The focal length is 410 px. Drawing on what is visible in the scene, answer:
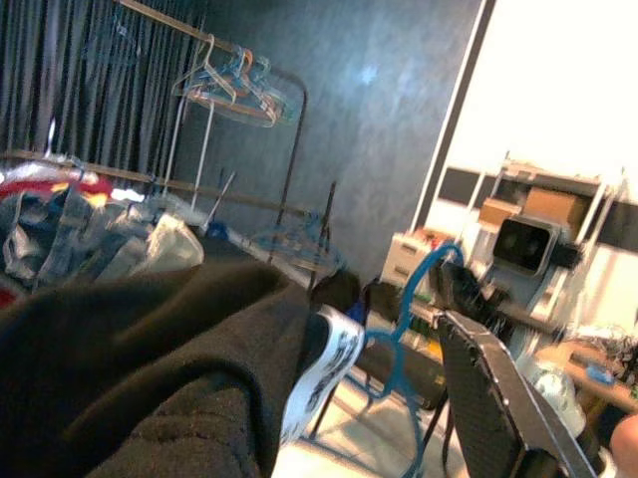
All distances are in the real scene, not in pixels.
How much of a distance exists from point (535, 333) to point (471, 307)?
4.7cm

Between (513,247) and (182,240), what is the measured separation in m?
0.91

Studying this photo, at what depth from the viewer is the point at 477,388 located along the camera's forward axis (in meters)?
0.08

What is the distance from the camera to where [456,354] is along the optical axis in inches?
3.68

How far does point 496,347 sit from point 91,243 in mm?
980

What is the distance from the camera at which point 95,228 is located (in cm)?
90.4

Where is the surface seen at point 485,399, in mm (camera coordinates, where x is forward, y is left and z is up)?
(77, -32, -31)

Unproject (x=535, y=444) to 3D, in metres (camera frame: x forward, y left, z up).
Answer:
(0.064, -0.035, -0.033)

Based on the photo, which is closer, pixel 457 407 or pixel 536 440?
pixel 536 440

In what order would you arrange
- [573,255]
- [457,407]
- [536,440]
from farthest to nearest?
[573,255] → [457,407] → [536,440]

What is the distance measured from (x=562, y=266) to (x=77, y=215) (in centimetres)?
95.5

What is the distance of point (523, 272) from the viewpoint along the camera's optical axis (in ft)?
0.92

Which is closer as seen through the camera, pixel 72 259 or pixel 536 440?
pixel 536 440

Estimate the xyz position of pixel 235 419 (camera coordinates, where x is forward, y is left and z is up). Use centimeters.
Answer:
(6.9, 1.5, -3.2)

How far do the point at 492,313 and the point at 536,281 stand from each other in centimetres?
3.9

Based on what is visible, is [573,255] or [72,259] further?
[72,259]

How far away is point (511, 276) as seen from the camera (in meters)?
0.28

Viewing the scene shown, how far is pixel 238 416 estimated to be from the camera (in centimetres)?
7.0

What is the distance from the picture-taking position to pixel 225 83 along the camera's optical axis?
1.28m

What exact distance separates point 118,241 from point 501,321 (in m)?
0.89

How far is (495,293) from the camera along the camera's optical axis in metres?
0.27

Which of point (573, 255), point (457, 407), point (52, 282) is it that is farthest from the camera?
point (52, 282)

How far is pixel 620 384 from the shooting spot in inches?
39.60
